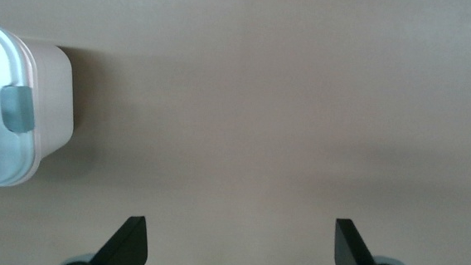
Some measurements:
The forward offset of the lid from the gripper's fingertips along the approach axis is 283 mm.
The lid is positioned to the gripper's left.
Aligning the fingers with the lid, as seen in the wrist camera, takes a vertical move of 44 mm up.
